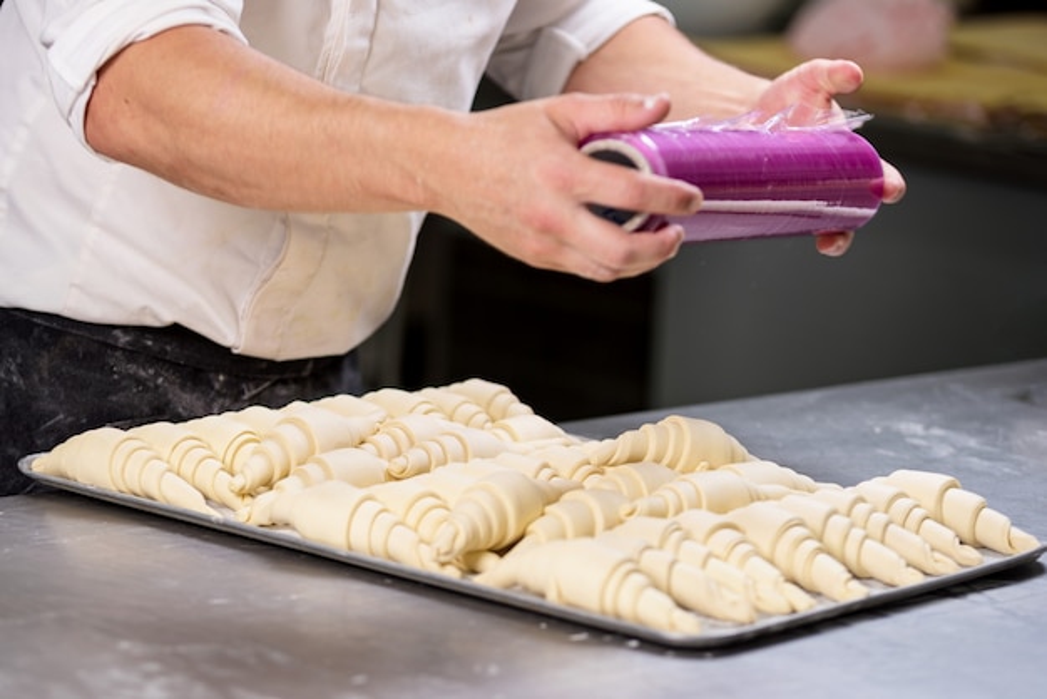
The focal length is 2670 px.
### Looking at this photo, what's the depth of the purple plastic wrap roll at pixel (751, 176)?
~186.8 centimetres

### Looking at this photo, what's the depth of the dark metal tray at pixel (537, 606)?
~170.3 centimetres

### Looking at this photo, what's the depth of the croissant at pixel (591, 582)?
~169.1 centimetres

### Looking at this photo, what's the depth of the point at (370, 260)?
~229.3 centimetres

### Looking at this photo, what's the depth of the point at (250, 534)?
~185.1 centimetres

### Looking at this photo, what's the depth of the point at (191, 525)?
~190.7 centimetres

